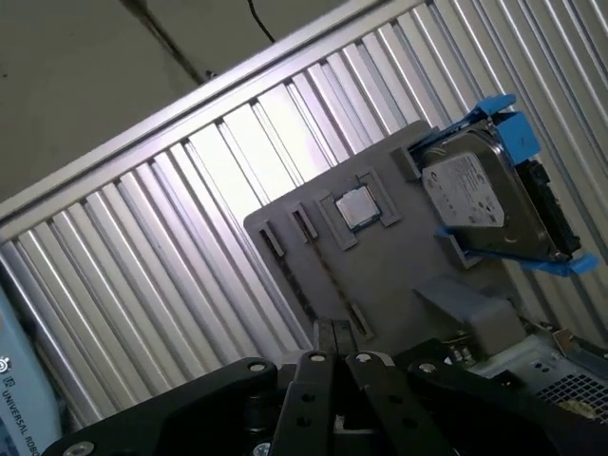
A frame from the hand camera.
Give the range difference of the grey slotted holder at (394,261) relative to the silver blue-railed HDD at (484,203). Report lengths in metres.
0.102

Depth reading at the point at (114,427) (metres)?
0.081

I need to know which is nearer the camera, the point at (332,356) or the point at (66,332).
point at (332,356)

